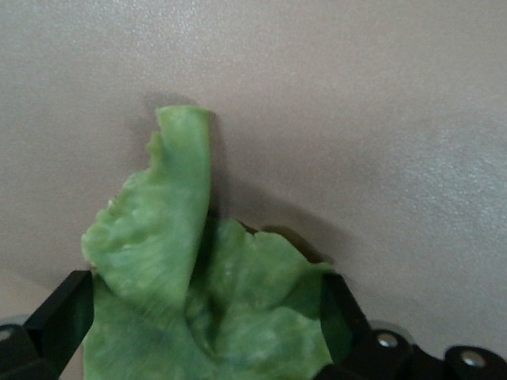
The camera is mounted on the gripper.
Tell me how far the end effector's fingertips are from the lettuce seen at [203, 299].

18 mm.

